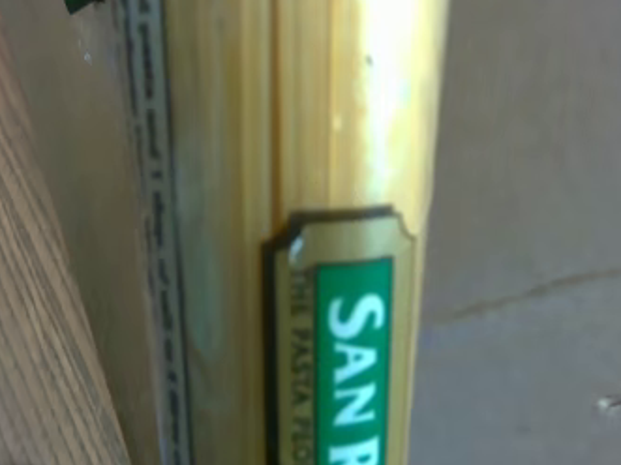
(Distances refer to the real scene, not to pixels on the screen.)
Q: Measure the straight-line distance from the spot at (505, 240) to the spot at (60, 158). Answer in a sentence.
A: Taking depth into account, the spot at (505, 240) and the spot at (60, 158) are 23.1 cm apart.
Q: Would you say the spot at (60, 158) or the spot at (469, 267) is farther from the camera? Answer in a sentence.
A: Out of the spot at (60, 158) and the spot at (469, 267), the one further from the camera is the spot at (60, 158).
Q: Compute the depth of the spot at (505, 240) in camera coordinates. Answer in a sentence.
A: The estimated depth of the spot at (505, 240) from the camera is 22.6 cm.
